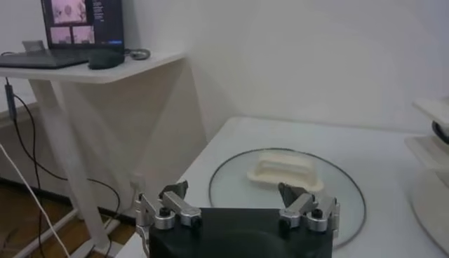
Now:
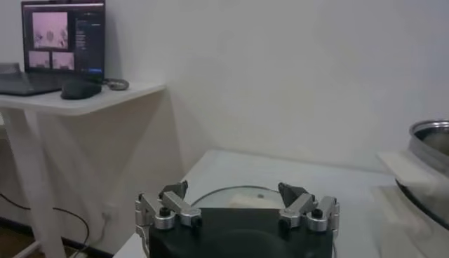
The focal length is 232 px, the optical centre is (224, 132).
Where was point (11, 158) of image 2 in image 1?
[44, 134]
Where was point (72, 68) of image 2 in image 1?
[93, 41]
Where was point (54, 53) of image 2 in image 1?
[74, 28]
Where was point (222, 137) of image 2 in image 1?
[244, 103]
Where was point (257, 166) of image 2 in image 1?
[281, 130]
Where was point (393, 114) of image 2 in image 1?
[428, 69]
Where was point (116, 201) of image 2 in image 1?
[143, 171]
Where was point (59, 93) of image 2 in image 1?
[86, 64]
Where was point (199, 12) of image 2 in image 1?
out of view
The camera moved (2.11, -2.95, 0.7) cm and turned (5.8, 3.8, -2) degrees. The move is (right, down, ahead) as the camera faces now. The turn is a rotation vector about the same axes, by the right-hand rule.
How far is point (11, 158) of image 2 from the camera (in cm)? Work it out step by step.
Same point in image 1: (44, 134)
Lens distortion: small
Corrected for the turn = (44, 134) rotated by (-5.8, -3.8, 2) degrees = (17, 151)
Parallax in y = 151 − 158 = -7 px, too small to triangulate
Depth by eye ≈ 111.8 cm
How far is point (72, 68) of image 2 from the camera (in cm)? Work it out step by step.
Same point in image 1: (93, 41)
Lens distortion: small
Corrected for the turn = (93, 41) rotated by (-5.8, -3.8, 2) degrees = (80, 59)
Parallax in y = 59 − 68 = -9 px, too small to triangulate
Depth by eye ≈ 76.8 cm
